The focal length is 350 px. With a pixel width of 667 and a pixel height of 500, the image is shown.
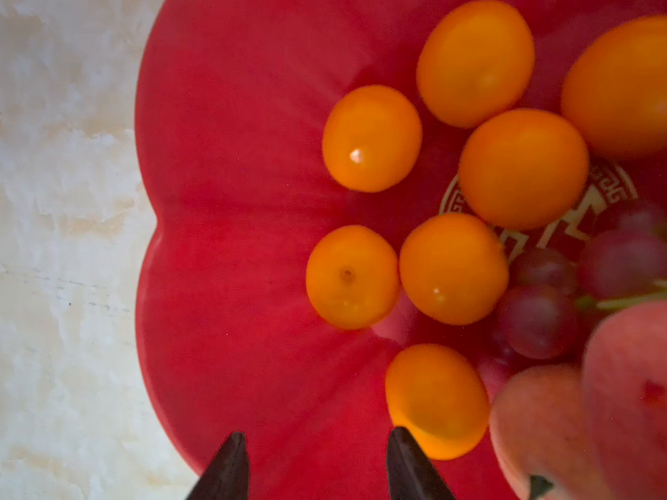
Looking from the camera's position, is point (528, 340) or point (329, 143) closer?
point (528, 340)

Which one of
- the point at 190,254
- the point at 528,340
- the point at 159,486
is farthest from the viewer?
the point at 159,486

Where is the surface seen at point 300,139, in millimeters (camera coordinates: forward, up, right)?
(131, 39, -13)

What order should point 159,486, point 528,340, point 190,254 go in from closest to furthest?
point 528,340, point 190,254, point 159,486

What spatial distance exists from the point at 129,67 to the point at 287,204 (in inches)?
4.68

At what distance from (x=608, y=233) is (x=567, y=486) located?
0.06 m

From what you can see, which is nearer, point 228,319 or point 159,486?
point 228,319

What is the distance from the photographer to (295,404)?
0.12 metres

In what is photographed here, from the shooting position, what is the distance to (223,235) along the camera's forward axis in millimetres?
121

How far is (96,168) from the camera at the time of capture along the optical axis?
7.25 inches

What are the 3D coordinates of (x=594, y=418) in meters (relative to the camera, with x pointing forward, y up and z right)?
(0.072, -0.031, 0.051)

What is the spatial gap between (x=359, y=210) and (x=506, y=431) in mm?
82

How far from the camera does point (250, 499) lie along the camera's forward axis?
10.5 centimetres

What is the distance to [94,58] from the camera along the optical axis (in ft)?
0.59

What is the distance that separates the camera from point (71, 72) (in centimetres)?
18.6

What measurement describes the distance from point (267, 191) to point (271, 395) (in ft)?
0.22

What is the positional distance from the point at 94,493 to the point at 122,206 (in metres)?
0.16

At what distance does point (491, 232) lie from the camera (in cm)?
10.3

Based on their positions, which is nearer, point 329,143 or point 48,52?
point 329,143

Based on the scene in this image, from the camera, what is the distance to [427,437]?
0.353ft

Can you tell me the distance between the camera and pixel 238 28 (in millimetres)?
109

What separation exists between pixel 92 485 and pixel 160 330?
157 millimetres

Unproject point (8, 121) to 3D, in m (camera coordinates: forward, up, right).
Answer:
(0.204, 0.073, -0.199)
